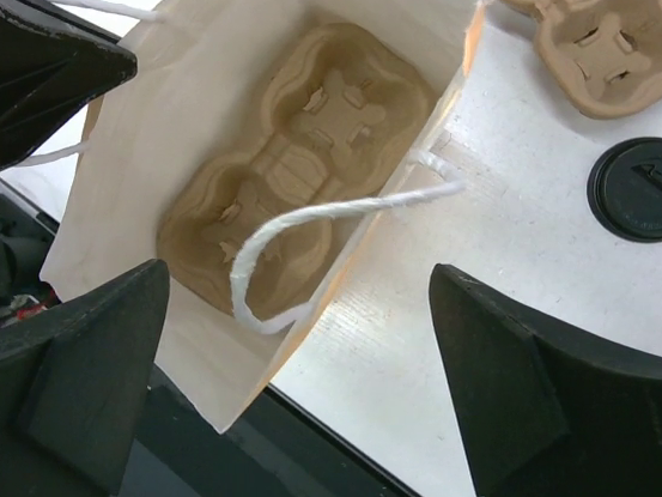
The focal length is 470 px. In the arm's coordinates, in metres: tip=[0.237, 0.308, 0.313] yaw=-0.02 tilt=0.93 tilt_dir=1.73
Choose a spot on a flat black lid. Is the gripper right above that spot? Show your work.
Flat black lid: pixel (647, 187)
Where the gripper would land: (379, 244)
Error right in the picture ≈ 0.222 m
Error up in the picture ≈ 0.049 m
Picture right, in the arm's axes = (cos(yaw), sin(yaw)) = (cos(-0.02), sin(-0.02)) = (1.000, -0.020)
Picture up, in the arm's axes = (-sin(yaw), cos(yaw)) = (0.020, 1.000)
Move = error right * picture right + error up * picture up = 0.222 * (1.000, -0.020) + 0.049 * (0.020, 1.000) = (0.223, 0.045) m
New position = tip + move = (0.237, 0.308) + (0.223, 0.045) = (0.460, 0.353) m
Length of the move = sqrt(0.223^2 + 0.045^2) = 0.227 m
Lined up (within 0.02 m)? 0.227 >= 0.02, so no
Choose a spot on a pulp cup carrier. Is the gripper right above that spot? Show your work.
Pulp cup carrier: pixel (297, 153)
Where the gripper would land: (379, 244)
Error right in the picture ≈ -0.045 m
Error up in the picture ≈ 0.067 m
Picture right, in the arm's axes = (cos(yaw), sin(yaw)) = (cos(-0.02), sin(-0.02)) = (1.000, -0.020)
Picture up, in the arm's axes = (-sin(yaw), cos(yaw)) = (0.020, 1.000)
Move = error right * picture right + error up * picture up = -0.045 * (1.000, -0.020) + 0.067 * (0.020, 1.000) = (-0.044, 0.068) m
New position = tip + move = (0.237, 0.308) + (-0.044, 0.068) = (0.193, 0.376) m
Length of the move = sqrt((-0.044)^2 + 0.068^2) = 0.081 m
Lined up (within 0.02 m)? 0.081 >= 0.02, so no
